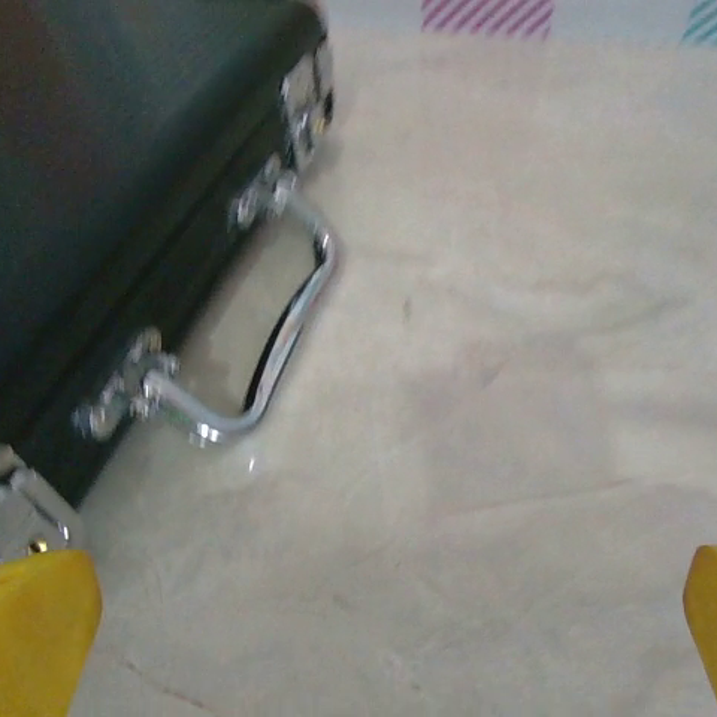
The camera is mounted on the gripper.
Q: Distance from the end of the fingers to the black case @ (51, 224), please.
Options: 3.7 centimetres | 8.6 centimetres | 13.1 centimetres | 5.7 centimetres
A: 13.1 centimetres
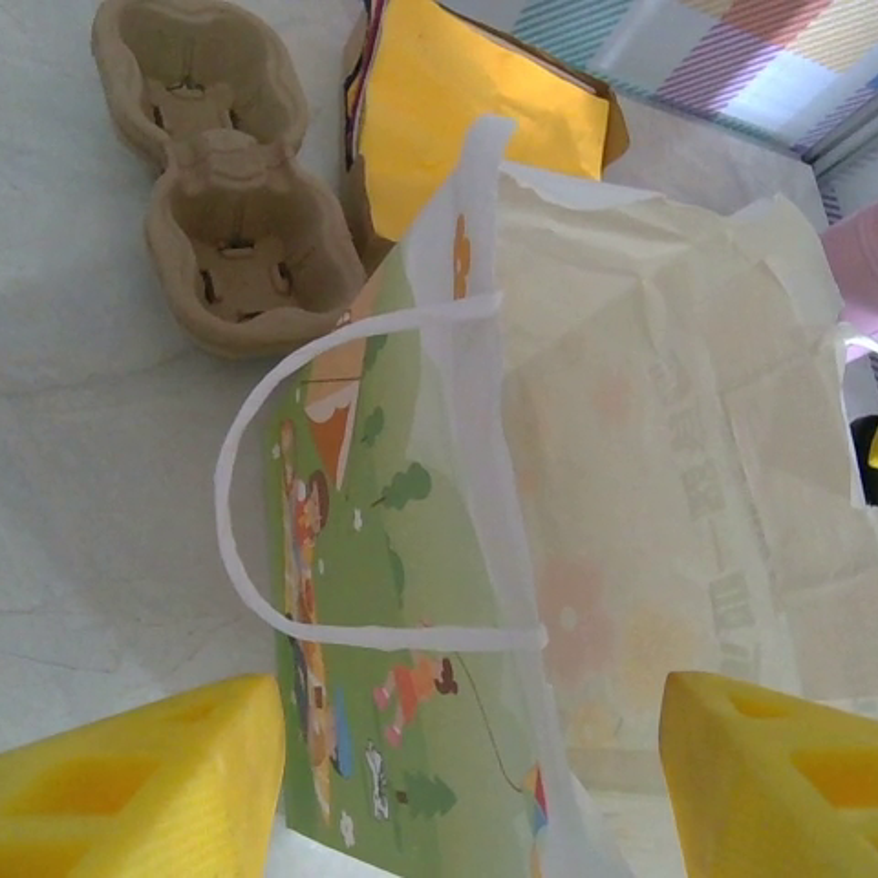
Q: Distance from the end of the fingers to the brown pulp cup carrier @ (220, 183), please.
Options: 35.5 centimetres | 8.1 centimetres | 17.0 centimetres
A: 35.5 centimetres
